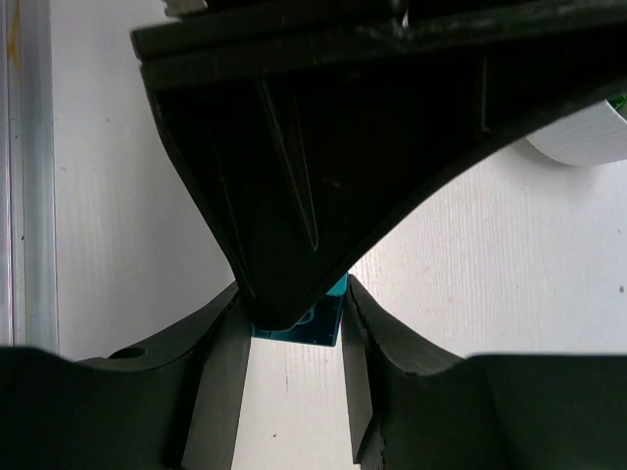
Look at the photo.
[request] camera to the cyan brick at (325, 332) distance pls
Answer in inches.
[reply] Approximately 5.6 inches.
[request] Could you estimate how far the point at (33, 202) is from the camera? Answer in inches.
[reply] 10.4 inches.
[request] In this image, which is closer: the point at (509, 238) or the point at (14, 301)?
[reply] The point at (14, 301) is closer.
[request] Checking: how far is the point at (217, 273) from the cyan brick at (325, 332)? Answer in inches.
[reply] About 6.4 inches, straight-line.
[request] Which is closer to the camera if you compare the point at (275, 45) and the point at (337, 263)?
[reply] Looks like the point at (275, 45).
[request] What's the camera depth reading for the point at (175, 202)? Answer in inches.
[reply] About 11.1 inches.
[request] Give me the depth of the point at (217, 273). Answer in inches.
[reply] I'd estimate 11.2 inches.
